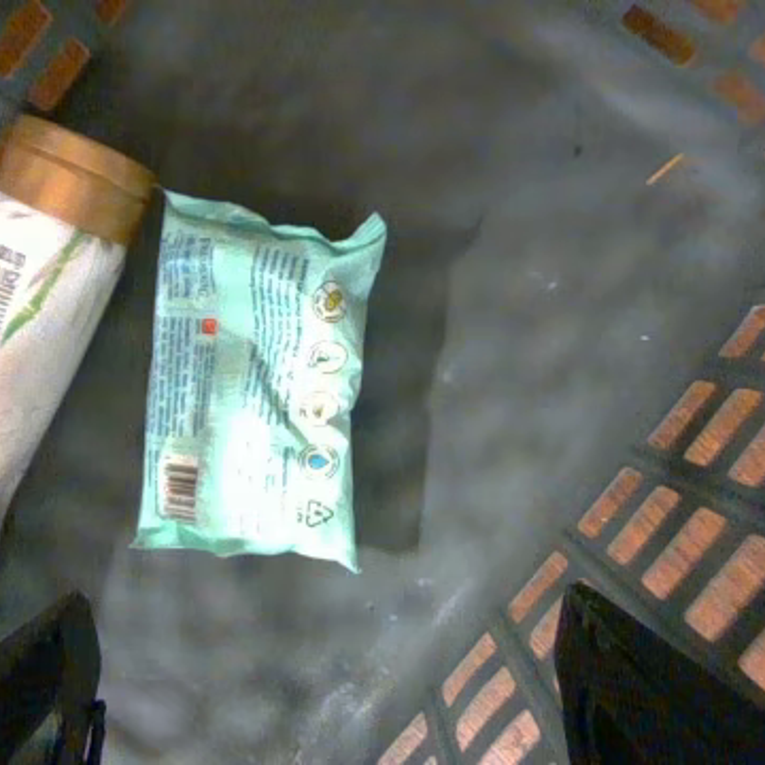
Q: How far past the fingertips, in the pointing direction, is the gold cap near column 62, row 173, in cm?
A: around 15 centimeters
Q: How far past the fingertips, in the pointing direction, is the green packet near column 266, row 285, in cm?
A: around 13 centimeters
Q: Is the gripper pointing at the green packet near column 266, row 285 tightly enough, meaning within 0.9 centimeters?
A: no
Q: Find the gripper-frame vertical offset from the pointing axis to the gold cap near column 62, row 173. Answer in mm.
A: 38 millimeters up
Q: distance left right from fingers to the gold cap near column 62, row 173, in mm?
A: 81 millimeters left
